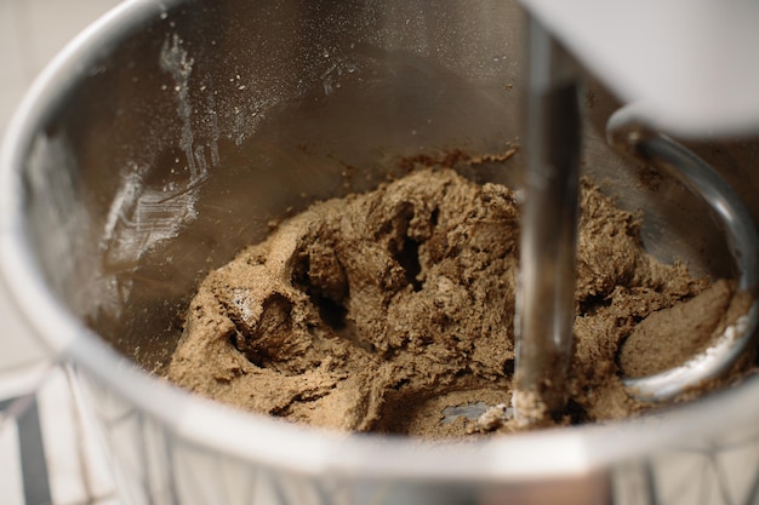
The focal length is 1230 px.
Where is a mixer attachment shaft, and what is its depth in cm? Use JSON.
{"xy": [548, 233], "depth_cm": 45.3}
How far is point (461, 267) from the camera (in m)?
0.63
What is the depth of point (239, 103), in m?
0.61
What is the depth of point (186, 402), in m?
0.42
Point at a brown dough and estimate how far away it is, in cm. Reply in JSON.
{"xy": [429, 314], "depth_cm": 61.7}
